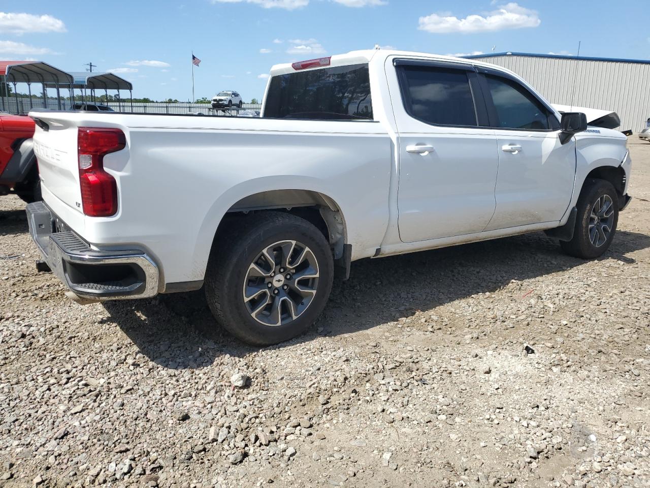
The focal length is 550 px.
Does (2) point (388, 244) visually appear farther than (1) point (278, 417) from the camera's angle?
Yes

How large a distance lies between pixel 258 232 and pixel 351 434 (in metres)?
1.36

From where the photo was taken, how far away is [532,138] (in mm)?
4961

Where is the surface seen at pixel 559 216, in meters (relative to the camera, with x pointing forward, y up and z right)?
(5.43, 0.28, 2.34)

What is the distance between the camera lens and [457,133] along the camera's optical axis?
440cm

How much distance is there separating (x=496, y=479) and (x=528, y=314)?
7.00 feet

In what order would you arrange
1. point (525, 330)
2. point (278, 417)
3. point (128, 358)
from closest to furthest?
point (278, 417)
point (128, 358)
point (525, 330)

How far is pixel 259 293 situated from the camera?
354cm

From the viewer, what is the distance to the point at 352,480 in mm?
2439

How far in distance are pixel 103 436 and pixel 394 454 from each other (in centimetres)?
144

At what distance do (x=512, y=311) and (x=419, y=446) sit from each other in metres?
2.06

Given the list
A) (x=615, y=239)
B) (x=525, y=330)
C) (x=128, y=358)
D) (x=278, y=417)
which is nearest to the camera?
(x=278, y=417)

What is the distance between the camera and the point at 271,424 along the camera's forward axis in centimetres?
285

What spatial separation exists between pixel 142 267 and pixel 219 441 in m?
1.04

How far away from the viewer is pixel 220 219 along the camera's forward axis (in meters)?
3.27

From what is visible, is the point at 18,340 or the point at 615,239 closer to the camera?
the point at 18,340

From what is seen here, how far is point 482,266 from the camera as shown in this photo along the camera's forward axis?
5.55 metres

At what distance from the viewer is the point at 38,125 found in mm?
3814

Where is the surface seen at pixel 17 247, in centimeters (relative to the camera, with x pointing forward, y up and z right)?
(601, -4, -339)

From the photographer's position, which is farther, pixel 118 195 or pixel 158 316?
pixel 158 316

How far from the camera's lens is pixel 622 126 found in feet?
99.8

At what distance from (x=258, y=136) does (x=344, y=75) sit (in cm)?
137

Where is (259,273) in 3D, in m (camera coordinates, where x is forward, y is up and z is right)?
(3.51, -0.19, -0.42)
